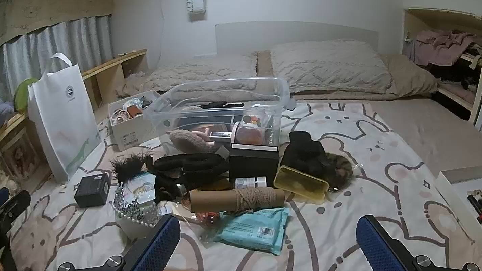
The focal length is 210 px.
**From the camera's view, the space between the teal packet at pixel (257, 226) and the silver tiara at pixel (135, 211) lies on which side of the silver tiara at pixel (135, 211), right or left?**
right

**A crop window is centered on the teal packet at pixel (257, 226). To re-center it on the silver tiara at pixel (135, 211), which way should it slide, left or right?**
left

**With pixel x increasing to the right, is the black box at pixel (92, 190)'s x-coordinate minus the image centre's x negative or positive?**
negative

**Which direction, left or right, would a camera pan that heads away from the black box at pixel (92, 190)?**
right

